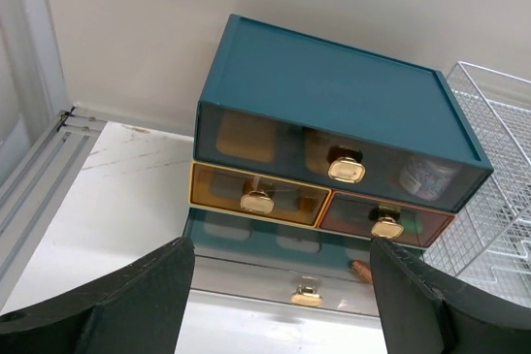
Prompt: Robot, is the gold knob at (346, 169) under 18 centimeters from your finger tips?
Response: No.

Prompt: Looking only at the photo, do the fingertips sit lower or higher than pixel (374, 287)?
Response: The fingertips are higher in the photo.

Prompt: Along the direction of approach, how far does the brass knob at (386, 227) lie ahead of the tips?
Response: About 19.3 centimeters, forward only.

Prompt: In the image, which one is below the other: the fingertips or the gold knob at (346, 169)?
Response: The fingertips appear below the gold knob at (346, 169) in the image.

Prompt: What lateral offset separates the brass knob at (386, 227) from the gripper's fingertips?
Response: Estimate: 12.2 centimeters right.

